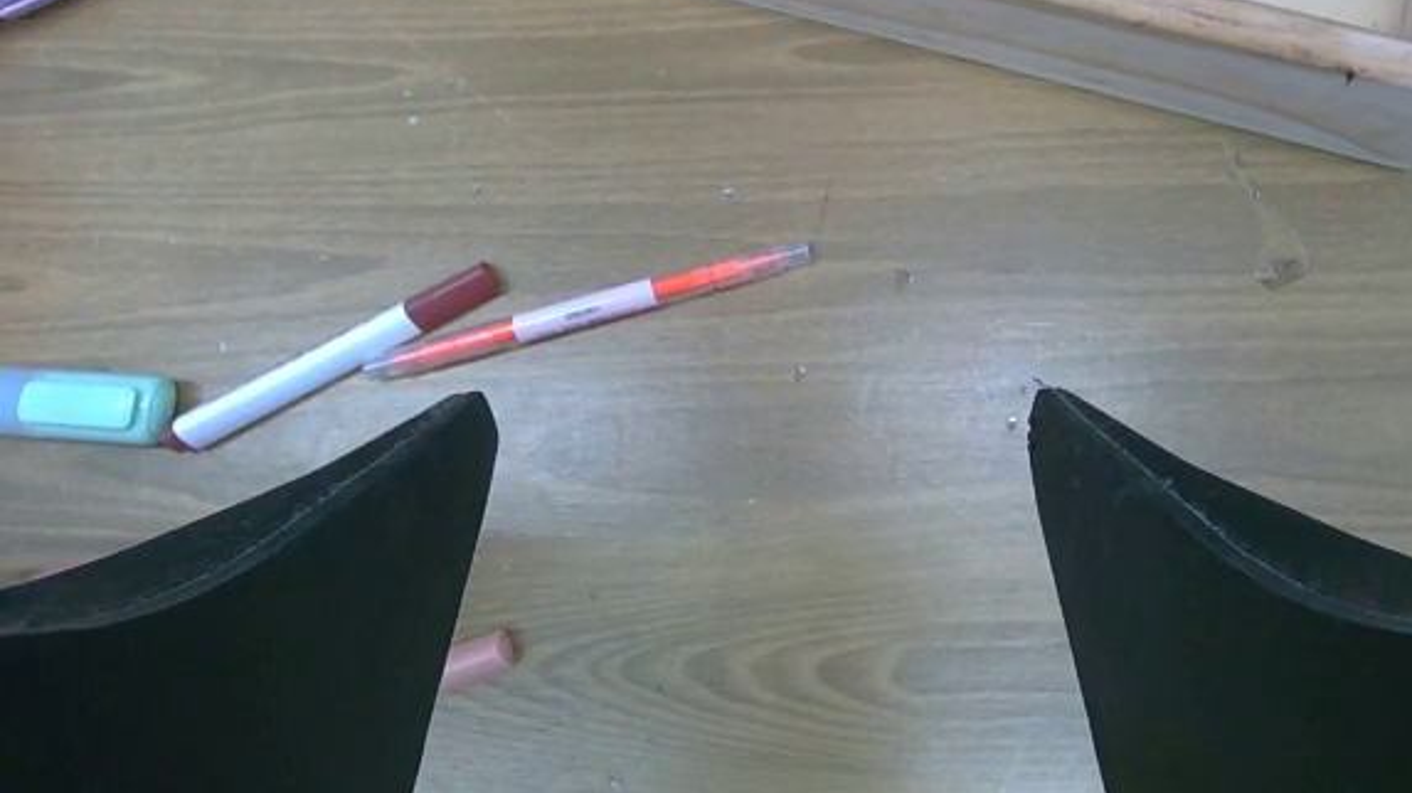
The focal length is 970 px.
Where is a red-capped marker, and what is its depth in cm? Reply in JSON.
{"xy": [462, 294], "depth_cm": 33.0}
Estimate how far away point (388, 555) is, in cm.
11.1
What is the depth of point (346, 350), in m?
0.326
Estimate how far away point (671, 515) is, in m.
0.316
